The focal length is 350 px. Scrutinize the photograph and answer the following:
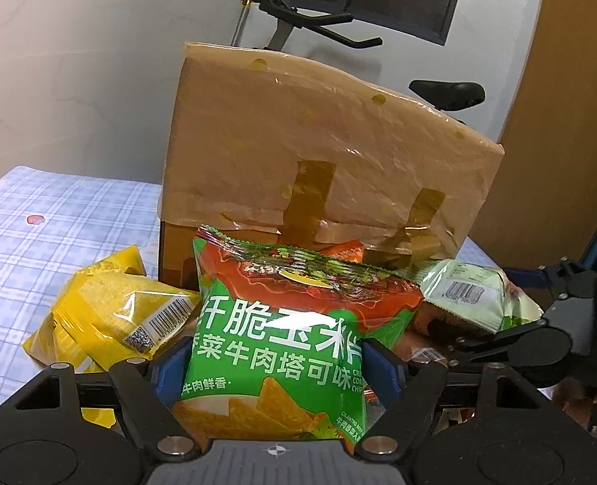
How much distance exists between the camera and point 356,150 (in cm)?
25.4

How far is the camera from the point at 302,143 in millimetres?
242

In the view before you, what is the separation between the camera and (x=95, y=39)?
0.82 meters

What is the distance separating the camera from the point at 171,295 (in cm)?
19.3

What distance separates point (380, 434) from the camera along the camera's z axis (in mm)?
62

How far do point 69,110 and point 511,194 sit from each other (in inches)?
49.17

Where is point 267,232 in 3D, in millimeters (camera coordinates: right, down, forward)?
(-24, -8, 276)

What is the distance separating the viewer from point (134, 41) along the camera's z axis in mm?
965

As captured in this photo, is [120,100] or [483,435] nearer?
[483,435]

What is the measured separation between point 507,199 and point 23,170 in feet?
3.09

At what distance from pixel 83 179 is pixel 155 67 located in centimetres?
87.8

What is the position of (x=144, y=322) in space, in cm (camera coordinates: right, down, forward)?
(-8.6, 4.4, 17.6)

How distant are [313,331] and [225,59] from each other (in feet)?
0.58

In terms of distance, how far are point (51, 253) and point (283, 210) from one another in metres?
0.26

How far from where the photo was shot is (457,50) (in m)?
1.03

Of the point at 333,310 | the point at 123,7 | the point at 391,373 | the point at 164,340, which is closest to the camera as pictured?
the point at 391,373

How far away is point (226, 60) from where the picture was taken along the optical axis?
0.20 meters

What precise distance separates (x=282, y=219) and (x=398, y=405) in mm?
211

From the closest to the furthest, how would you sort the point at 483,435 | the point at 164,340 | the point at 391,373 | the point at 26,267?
1. the point at 483,435
2. the point at 391,373
3. the point at 164,340
4. the point at 26,267

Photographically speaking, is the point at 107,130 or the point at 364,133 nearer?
the point at 364,133

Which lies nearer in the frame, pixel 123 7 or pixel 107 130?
pixel 123 7

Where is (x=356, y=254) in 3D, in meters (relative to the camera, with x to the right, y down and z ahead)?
(0.046, 0.009, 0.271)

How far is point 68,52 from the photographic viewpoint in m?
0.76
